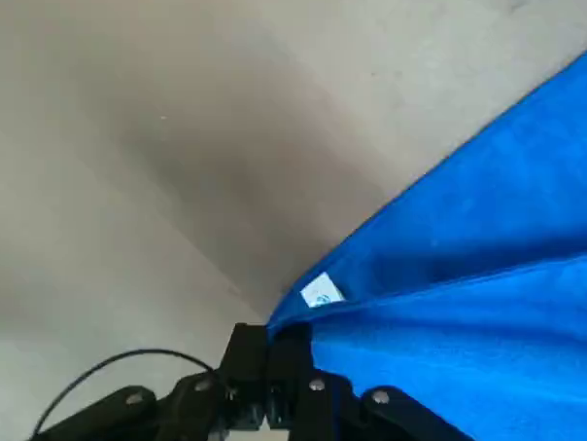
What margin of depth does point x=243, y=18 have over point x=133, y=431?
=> About 9.6 cm
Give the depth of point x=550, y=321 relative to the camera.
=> About 20.9 cm
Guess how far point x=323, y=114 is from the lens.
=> About 19.8 cm
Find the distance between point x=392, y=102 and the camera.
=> About 19.1 cm
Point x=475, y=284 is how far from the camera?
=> About 20.6 cm
